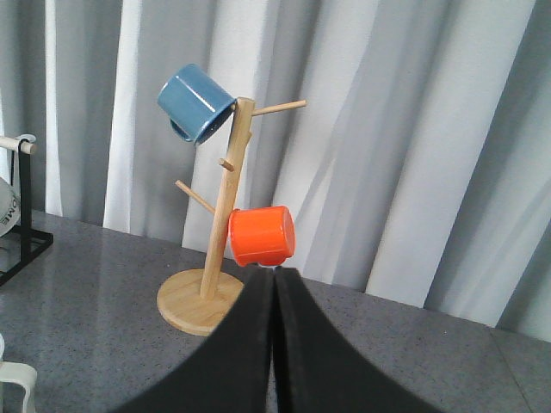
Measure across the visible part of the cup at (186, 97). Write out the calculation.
Physical size ≈ 7.7 cm
Edges: (167, 81), (219, 127)
Size in the image = √((219 − 167)² + (127 − 81)²) = 69 px
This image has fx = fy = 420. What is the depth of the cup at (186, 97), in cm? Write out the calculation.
Distance from the camera = focal length × physical size ÷ size in the image = 420 × 7.7 ÷ 69 = 46.9 cm
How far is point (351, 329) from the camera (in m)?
0.606
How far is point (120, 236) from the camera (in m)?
0.695
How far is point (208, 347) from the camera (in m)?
0.076
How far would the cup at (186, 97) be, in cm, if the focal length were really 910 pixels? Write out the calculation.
Distance from the camera = focal length × physical size ÷ size in the image = 910 × 7.7 ÷ 69 = 101.6 cm
